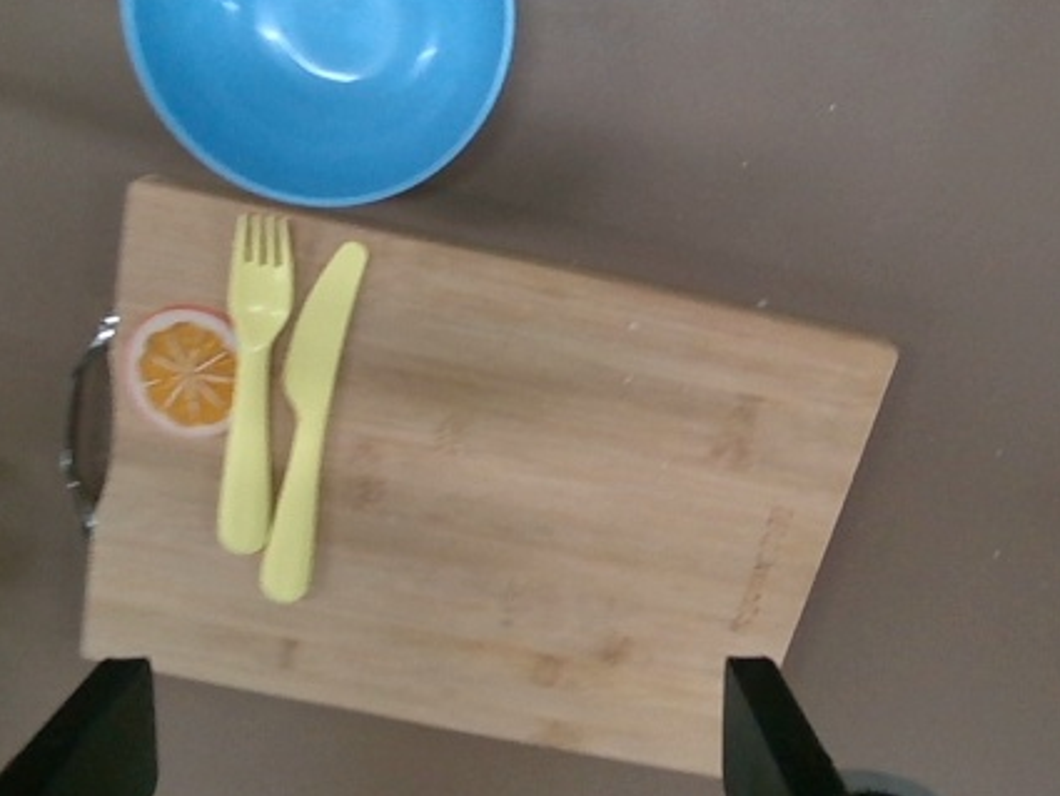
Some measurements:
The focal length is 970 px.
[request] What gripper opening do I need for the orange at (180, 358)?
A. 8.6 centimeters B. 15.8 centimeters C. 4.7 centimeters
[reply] C
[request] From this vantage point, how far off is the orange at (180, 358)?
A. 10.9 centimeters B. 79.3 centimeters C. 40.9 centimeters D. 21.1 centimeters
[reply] C
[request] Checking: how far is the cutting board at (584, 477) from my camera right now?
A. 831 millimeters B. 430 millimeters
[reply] B
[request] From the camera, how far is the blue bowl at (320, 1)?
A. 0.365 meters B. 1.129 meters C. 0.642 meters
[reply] A
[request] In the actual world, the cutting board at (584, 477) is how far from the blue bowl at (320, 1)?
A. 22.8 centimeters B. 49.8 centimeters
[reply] A
